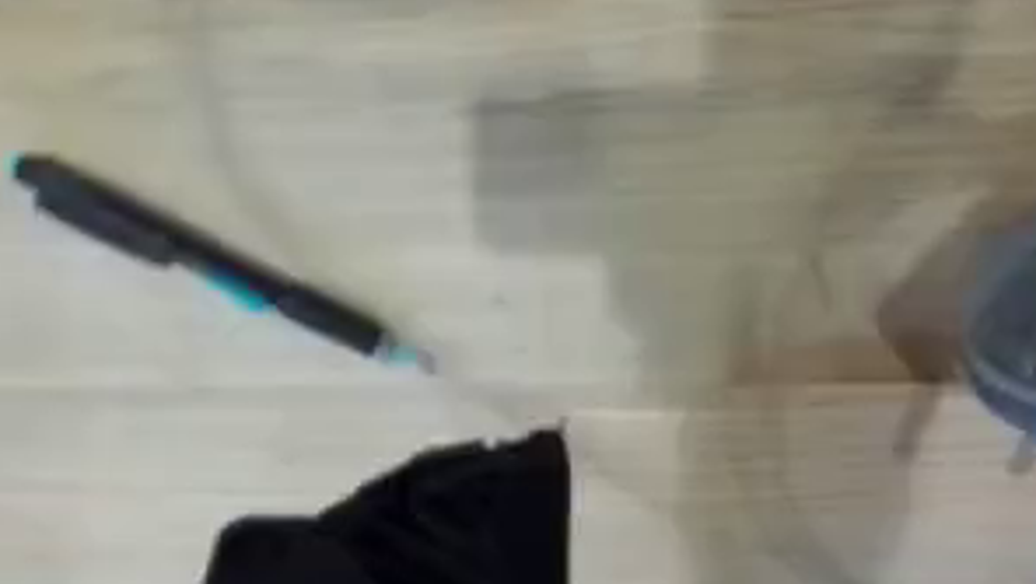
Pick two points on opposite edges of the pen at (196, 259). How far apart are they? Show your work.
Physical span ~ 14.1 cm
Endpoints: (16, 169), (410, 366)
Span in pixels = sqrt((410 - 16)**2 + (366 - 169)**2) = 441 px
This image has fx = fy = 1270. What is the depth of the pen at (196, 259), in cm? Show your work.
Distance from the camera = focal length * physical span / span in pixels = 1270 * 14.1 / 441 = 40.6 cm
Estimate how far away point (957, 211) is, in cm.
40.7
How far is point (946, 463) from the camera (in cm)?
43.3
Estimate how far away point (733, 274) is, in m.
0.417
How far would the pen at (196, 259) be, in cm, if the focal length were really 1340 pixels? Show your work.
Distance from the camera = focal length * physical span / span in pixels = 1340 * 14.1 / 441 = 42.8 cm
